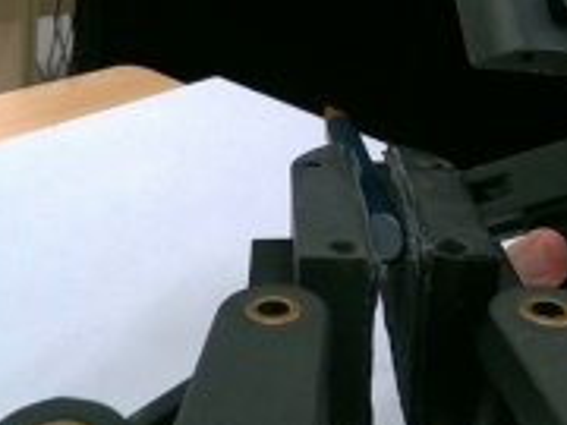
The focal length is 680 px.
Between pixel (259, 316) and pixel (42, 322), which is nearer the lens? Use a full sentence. From the camera's viewpoint, the closer of pixel (42, 322) and pixel (259, 316) is pixel (259, 316).
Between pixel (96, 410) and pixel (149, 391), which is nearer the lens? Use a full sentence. From the camera's viewpoint, the closer of pixel (149, 391) and pixel (96, 410) is pixel (96, 410).
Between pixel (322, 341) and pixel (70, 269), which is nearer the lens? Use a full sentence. From the camera's viewpoint, the closer of pixel (70, 269) and pixel (322, 341) is pixel (322, 341).
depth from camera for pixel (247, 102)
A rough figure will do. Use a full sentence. From the lens, pixel (247, 102) is about 58 cm away.
